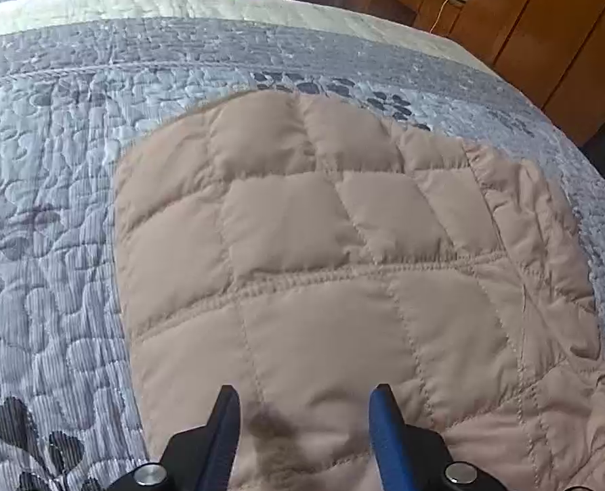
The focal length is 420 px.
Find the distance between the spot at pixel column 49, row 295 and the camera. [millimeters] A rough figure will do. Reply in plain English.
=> It's roughly 199 millimetres from the lens.
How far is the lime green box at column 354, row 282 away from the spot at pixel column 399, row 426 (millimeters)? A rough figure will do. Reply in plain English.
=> I can't find the lime green box in this picture.
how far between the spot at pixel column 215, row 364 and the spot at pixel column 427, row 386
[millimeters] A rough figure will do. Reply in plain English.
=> That's roughly 77 millimetres.
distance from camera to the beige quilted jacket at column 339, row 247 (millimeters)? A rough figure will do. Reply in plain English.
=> That's 170 millimetres.
